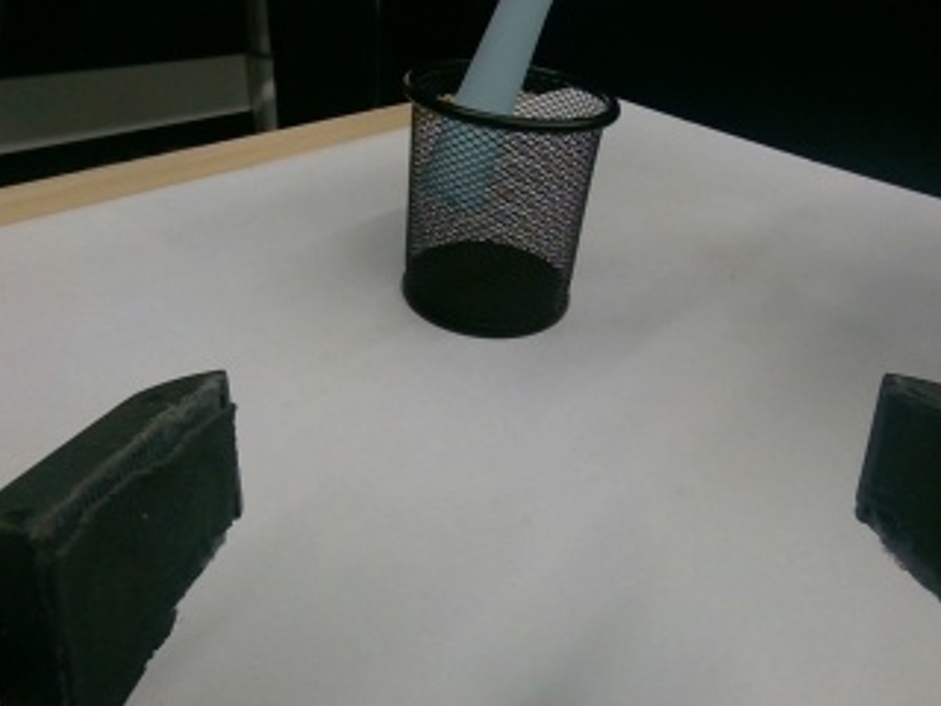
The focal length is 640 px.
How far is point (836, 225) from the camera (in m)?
0.455
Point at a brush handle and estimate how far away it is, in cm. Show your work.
Location: (486, 89)
Endpoints: (481, 43), (529, 63)
Size in pixels = sqrt((529 - 481)^2 + (63 - 43)^2) = 52 px
Physical size ≈ 2.3 cm
Depth = focal length * physical size / size in pixels = 640 * 2.3 / 52 = 28.3 cm
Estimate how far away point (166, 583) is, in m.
0.067
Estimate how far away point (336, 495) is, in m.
0.211
